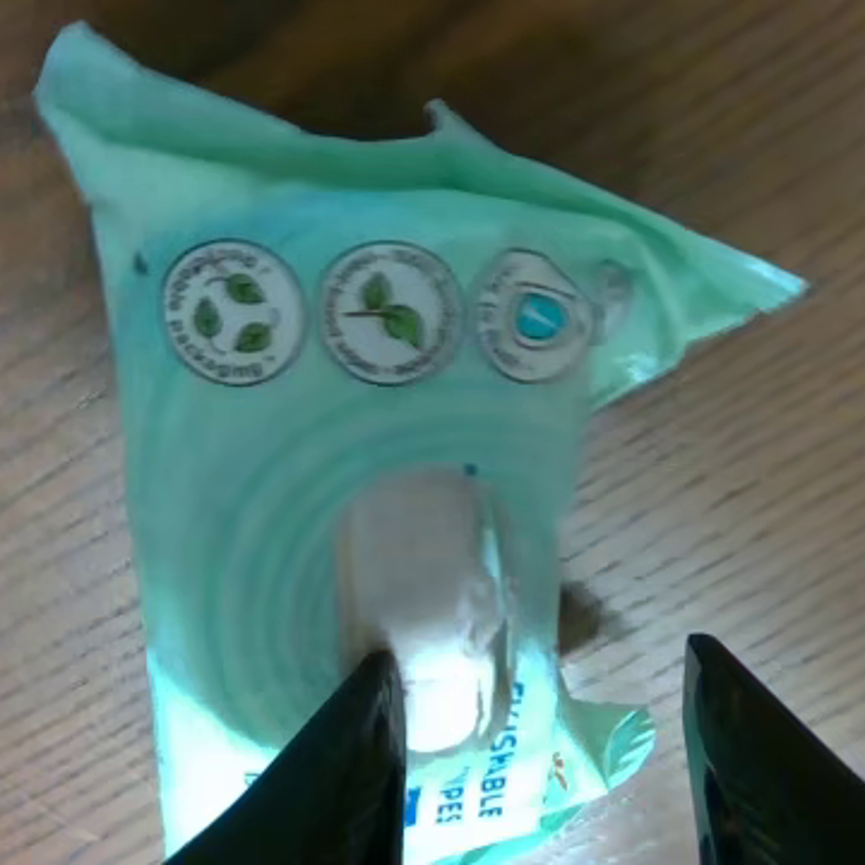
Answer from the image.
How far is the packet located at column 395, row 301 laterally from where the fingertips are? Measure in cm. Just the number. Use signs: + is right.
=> -1.5
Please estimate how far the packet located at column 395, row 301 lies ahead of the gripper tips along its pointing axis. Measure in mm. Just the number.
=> 15
